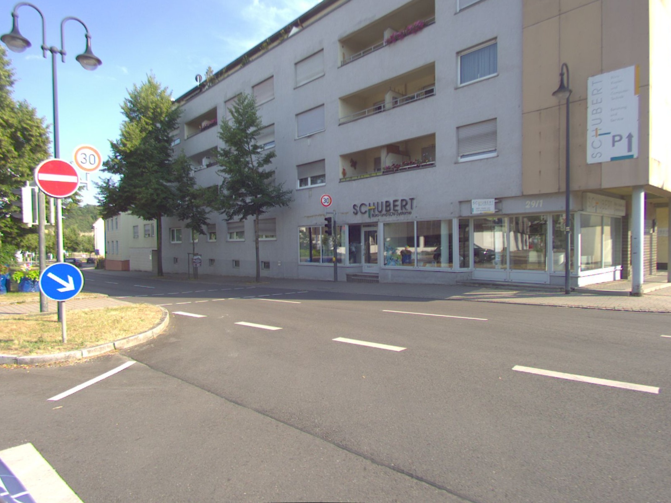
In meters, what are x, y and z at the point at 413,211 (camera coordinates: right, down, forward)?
(3.22, -1.62, 17.61)

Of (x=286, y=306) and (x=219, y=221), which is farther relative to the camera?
(x=219, y=221)

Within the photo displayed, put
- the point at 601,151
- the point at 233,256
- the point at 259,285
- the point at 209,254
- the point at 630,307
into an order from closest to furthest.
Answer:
the point at 630,307 < the point at 601,151 < the point at 259,285 < the point at 233,256 < the point at 209,254

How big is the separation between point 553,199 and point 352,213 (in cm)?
889

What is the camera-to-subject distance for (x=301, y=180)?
2388 centimetres

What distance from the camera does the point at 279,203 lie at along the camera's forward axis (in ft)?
72.8

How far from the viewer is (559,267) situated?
15777 millimetres

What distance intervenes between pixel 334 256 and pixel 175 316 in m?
12.5

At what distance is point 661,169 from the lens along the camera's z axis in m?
12.5

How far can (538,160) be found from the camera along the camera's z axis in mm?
13843

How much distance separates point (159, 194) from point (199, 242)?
16.0ft

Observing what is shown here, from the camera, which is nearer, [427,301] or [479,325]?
[479,325]

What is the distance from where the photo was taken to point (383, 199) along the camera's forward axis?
18.8 m

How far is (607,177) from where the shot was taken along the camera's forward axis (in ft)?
40.9

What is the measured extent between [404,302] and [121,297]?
36.5ft

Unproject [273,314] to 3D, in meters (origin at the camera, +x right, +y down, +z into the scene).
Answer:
(-1.60, 1.57, 10.64)

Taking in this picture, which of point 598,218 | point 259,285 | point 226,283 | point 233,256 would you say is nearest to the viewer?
point 598,218

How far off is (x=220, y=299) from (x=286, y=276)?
30.2ft

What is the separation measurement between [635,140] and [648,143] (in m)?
0.30

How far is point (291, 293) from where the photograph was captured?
17.3m

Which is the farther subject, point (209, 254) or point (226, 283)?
point (209, 254)

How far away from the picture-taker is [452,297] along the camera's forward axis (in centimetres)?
1410

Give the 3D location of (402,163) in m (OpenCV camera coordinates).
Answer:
(3.12, -4.04, 19.78)
